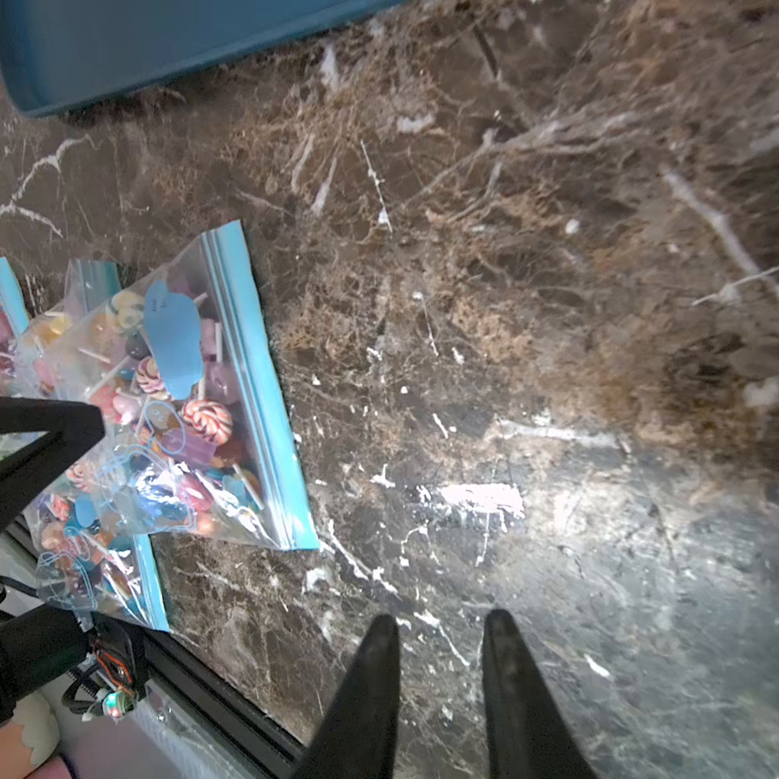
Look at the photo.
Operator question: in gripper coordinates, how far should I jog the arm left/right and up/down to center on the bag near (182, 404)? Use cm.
Go 14.2 cm to the left and 2.7 cm down.
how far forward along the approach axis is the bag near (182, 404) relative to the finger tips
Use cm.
The bag near (182, 404) is 14.6 cm ahead.
